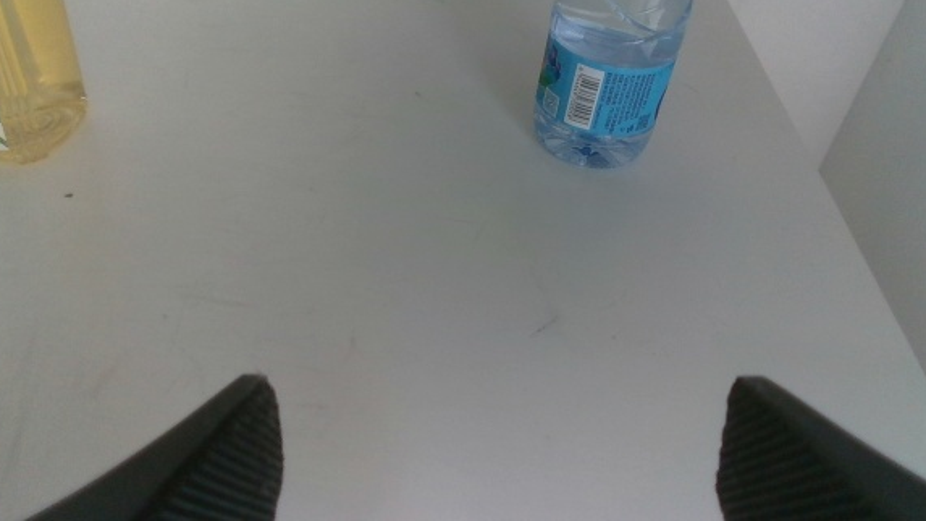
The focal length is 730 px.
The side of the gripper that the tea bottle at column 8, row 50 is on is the left.
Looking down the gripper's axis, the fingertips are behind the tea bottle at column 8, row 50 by twenty-two centimetres.
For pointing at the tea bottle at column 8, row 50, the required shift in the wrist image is up.
